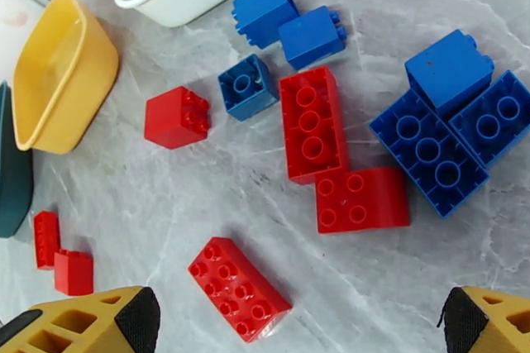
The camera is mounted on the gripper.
With respect to the gripper, is the dark teal dish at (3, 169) located on the left or on the right? Answer: Left.
What's the remaining forward stroke to the dark teal dish? Answer: 206 mm.
